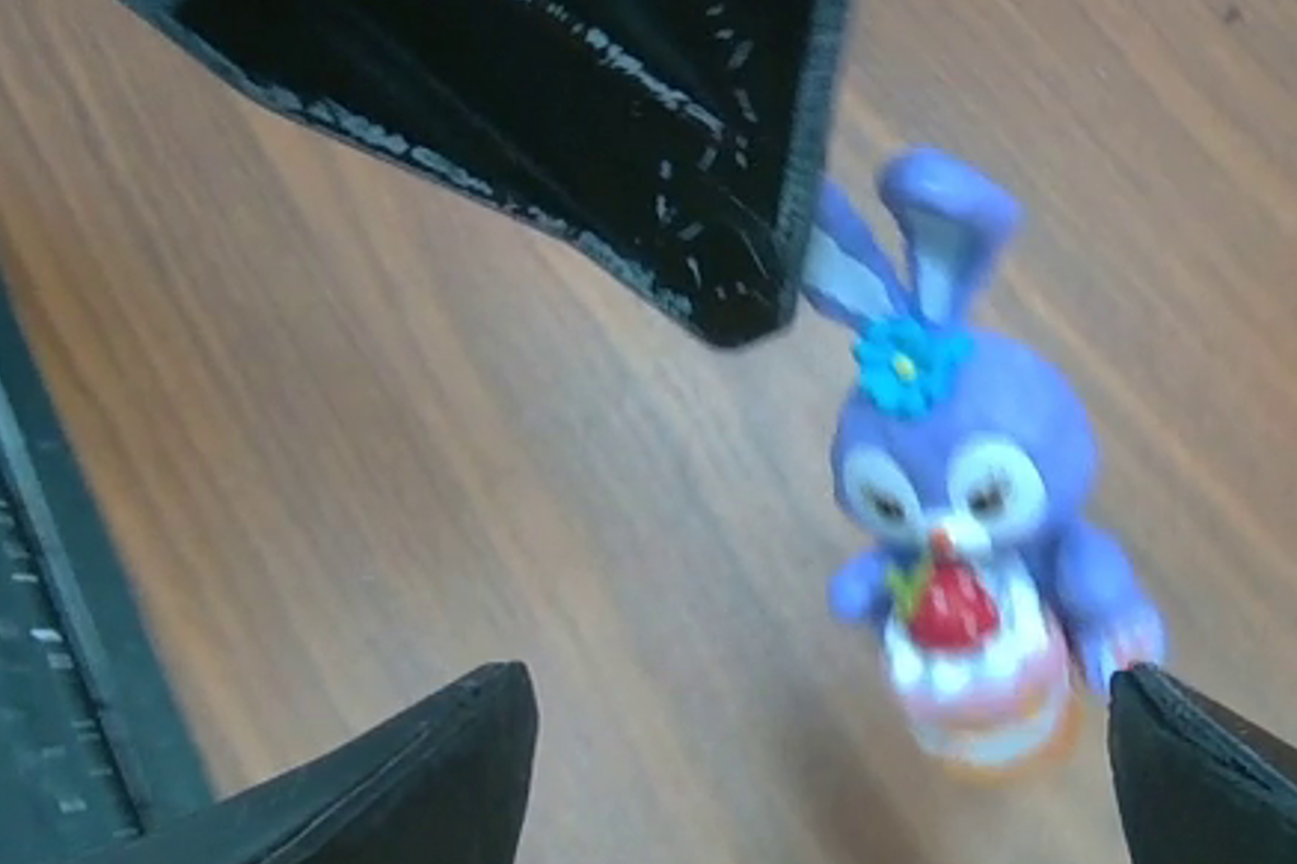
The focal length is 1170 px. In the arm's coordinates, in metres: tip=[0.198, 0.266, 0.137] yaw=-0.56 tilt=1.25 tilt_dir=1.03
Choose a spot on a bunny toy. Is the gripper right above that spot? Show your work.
Bunny toy: pixel (989, 589)
Going straight down, the gripper lands at: (846, 825)
Offset right in the image ≈ 0.023 m
Offset up in the image ≈ 0.014 m
Image right, in the arm's axes = (cos(yaw), sin(yaw)) = (cos(-0.56), sin(-0.56)) = (0.847, -0.531)
Image up, in the arm's axes = (-sin(yaw), cos(yaw)) = (0.531, 0.847)
Move = offset right × image right + offset up × image up = 0.023 × (0.847, -0.531) + 0.014 × (0.531, 0.847) = (0.027, 0.000) m
Target = tip + move = (0.198, 0.266) + (0.027, 0.000) = (0.225, 0.266) m
Length of the move = √(0.027² + 0.000²) = 0.027 m
Lined up (within 0.02 m)? 0.027 ≥ 0.02, so no
